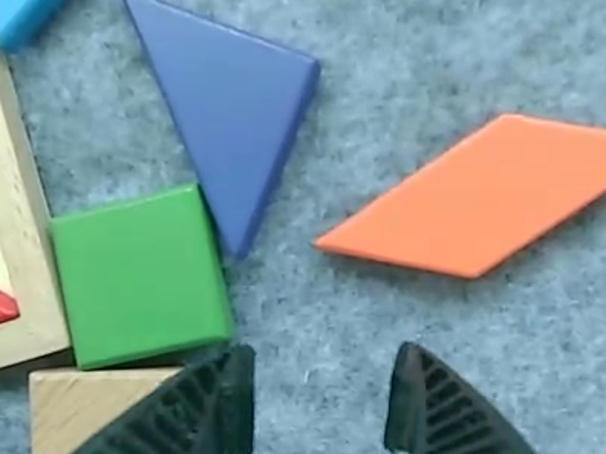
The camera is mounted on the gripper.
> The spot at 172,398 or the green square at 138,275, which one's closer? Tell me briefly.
Going with the spot at 172,398.
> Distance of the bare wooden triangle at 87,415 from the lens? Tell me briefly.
16 cm, roughly.
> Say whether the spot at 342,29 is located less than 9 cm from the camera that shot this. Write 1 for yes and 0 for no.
0
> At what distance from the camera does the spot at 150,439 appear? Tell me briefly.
About 10 cm.
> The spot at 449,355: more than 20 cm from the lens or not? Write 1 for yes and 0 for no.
0
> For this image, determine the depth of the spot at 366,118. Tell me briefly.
I'd estimate 16 cm.
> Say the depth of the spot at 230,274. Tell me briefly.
Roughly 16 cm from the viewpoint.
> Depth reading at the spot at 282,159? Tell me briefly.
Estimated at 16 cm.
